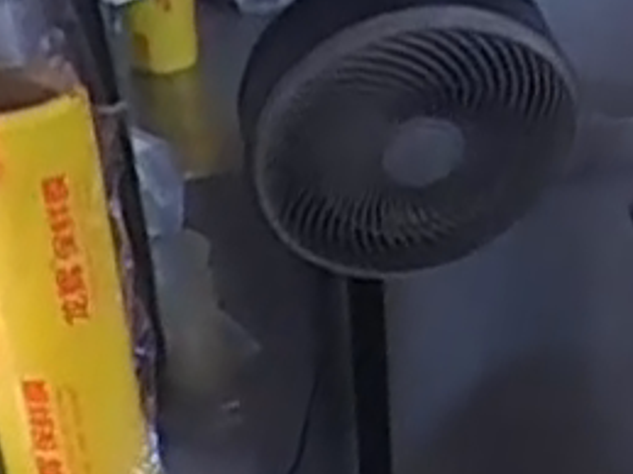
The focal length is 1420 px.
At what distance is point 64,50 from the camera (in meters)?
1.029

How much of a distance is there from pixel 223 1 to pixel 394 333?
2.834 ft

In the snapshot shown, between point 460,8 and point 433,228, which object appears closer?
point 460,8

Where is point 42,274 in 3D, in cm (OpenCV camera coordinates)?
(-16.3, 2.3, 85.1)

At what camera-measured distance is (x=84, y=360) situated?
890mm

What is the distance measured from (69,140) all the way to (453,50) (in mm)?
464

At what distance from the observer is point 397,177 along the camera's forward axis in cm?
126.8

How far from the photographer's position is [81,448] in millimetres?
909

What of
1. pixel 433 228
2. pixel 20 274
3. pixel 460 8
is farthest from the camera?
pixel 433 228

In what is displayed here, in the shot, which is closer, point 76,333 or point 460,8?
point 76,333

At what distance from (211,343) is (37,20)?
53.4 centimetres

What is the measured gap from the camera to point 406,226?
4.316 ft

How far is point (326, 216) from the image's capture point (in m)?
1.302

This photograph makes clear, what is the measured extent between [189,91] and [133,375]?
1085 millimetres

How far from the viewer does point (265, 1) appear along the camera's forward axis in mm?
2238

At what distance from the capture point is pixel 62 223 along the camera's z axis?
84.0 cm

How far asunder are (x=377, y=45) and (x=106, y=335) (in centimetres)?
41.2

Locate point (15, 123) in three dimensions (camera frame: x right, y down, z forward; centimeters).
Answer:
(-16.5, -6.2, 79.1)

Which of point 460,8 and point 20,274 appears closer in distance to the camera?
point 20,274

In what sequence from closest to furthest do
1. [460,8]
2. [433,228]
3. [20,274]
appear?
1. [20,274]
2. [460,8]
3. [433,228]

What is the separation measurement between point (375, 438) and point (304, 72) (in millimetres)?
681

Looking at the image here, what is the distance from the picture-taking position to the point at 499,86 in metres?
1.204

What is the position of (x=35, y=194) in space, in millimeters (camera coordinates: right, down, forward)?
(-160, -24, 816)
